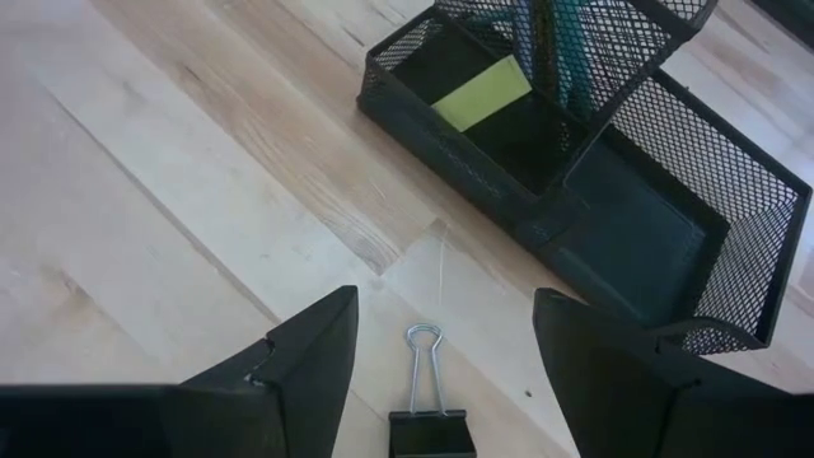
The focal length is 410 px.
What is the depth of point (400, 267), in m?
0.196
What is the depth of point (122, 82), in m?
0.197
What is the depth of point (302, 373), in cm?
6.5
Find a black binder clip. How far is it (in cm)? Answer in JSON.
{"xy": [425, 414], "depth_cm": 17.2}
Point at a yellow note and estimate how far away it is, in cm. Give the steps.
Pixel: (481, 93)
Endpoints: (471, 79), (492, 113)
Span in the image = √((492 - 471)² + (113 - 79)²) = 40 px
Actual span ≈ 2.0 cm
Distance = focal length · actual span / span in the image = 410 · 2.0 / 40 = 20.5 cm
